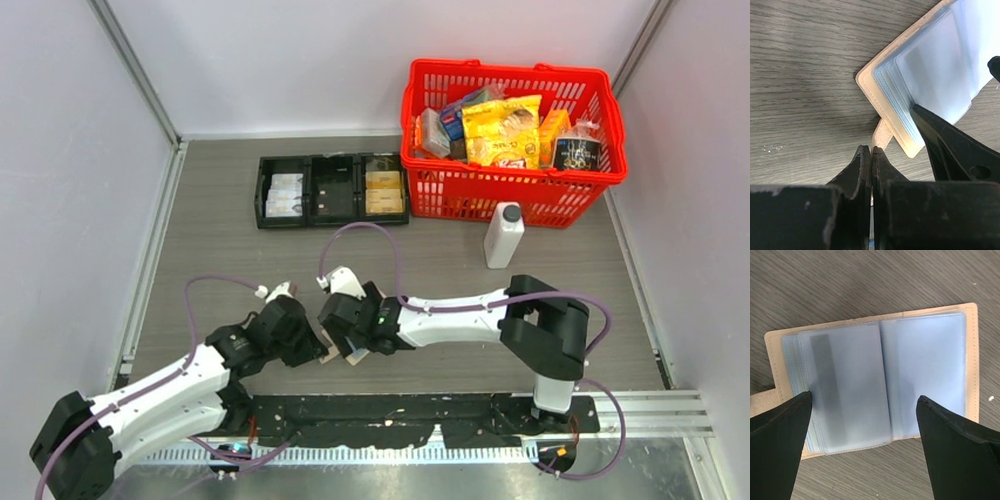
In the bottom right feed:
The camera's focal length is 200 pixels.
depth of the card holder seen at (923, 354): 15.2cm
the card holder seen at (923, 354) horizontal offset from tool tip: Right by 4.5cm
